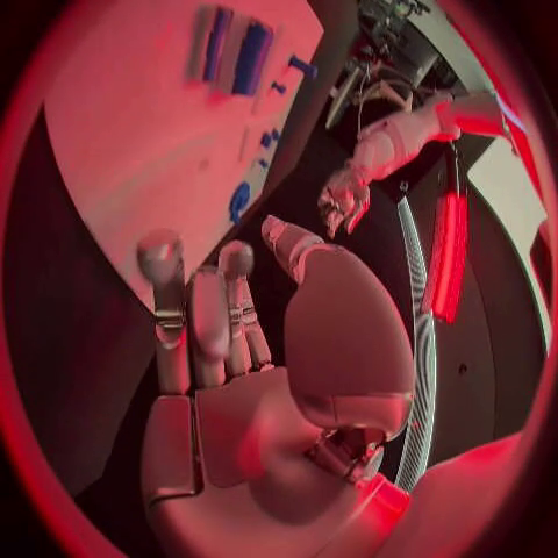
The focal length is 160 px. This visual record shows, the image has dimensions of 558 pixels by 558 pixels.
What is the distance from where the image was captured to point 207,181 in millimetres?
183

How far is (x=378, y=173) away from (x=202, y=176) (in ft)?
1.152

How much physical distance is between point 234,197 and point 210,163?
0.404ft

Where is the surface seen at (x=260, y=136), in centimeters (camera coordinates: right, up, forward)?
(-2.6, 20.2, 23.7)

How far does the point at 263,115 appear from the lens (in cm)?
20.0

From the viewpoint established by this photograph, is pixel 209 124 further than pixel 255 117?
No

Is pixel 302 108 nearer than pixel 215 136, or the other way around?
pixel 215 136

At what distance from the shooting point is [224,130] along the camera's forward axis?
15.3 centimetres

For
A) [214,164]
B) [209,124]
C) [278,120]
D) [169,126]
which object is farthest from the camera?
[278,120]

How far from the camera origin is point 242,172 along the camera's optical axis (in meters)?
0.268

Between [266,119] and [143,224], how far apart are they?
229 mm

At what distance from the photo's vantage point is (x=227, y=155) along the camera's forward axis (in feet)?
0.623

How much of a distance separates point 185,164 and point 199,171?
0.027 meters

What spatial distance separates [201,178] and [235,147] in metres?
0.070

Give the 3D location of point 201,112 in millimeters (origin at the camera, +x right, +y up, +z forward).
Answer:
(-70, 126, 107)

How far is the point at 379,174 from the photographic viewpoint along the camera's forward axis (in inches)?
11.05

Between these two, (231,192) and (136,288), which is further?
(231,192)

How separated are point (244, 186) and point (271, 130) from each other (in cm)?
10.6

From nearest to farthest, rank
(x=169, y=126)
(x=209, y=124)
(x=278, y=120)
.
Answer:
(x=169, y=126) < (x=209, y=124) < (x=278, y=120)

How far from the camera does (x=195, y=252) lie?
0.267m

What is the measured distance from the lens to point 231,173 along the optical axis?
0.235m

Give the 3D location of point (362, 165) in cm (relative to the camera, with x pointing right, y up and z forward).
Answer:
(18.7, 19.3, 27.6)

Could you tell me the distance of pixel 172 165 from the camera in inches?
4.55
